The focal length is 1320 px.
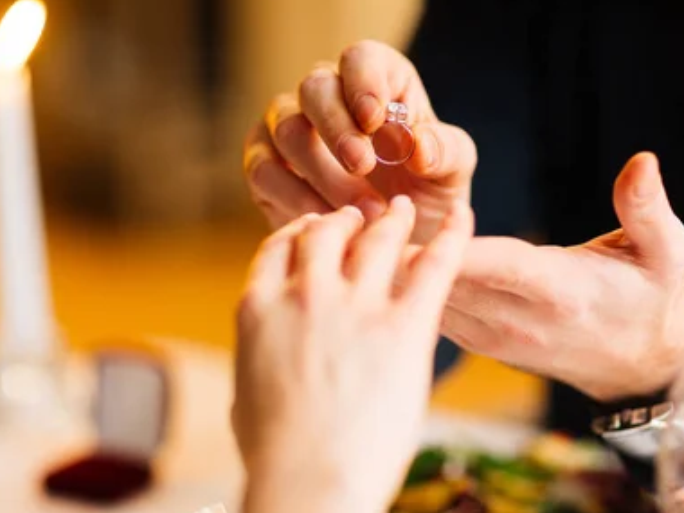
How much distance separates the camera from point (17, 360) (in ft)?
3.98

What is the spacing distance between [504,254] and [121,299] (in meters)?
2.49

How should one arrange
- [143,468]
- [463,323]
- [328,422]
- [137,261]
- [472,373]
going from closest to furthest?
[328,422] < [463,323] < [143,468] < [472,373] < [137,261]

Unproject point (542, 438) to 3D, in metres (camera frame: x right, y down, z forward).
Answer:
(0.16, 0.14, 1.02)

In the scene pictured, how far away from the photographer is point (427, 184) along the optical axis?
2.69 feet

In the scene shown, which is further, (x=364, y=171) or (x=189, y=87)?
(x=189, y=87)

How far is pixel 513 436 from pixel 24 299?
46cm

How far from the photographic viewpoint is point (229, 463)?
3.56 feet

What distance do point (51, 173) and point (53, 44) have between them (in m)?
0.36

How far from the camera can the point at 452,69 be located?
3.96 feet

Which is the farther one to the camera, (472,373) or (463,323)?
(472,373)

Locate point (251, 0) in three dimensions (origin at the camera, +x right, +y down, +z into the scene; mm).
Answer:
(-232, -652, 3377)

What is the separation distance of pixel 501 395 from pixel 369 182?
1550mm

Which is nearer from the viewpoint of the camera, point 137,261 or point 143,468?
point 143,468

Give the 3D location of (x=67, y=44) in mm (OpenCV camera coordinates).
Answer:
(-745, -576, 3598)

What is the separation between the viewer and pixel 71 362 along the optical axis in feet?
4.24

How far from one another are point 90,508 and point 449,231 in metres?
0.57

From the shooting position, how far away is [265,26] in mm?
3368

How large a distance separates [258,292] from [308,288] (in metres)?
0.02

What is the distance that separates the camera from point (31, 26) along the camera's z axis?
1054mm

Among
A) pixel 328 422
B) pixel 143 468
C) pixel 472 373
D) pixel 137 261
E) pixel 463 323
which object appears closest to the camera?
pixel 328 422

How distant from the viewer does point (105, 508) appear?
101 cm

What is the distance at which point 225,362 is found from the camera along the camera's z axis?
132 centimetres
